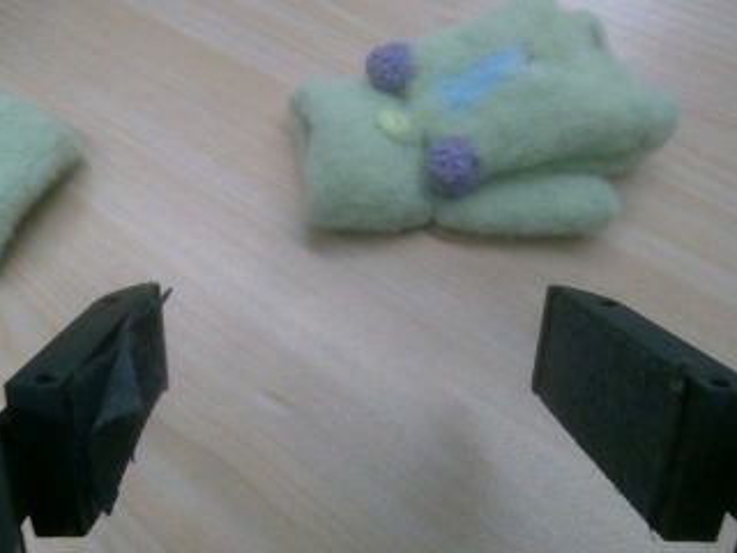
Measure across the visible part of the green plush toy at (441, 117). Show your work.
Real span ≈ 11.1 cm
Endpoints: (291, 117), (675, 117)
Span in pixels = 675 - 291 = 384 px
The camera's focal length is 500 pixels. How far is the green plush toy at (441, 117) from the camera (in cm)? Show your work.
Depth = focal length * real span / span in pixels = 500 * 11.1 / 384 = 14.5 cm
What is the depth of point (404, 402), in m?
0.13
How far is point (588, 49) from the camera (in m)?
0.15
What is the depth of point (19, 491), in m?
0.06
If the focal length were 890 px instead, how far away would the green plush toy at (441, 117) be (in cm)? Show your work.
Depth = focal length * real span / span in pixels = 890 * 11.1 / 384 = 25.7 cm
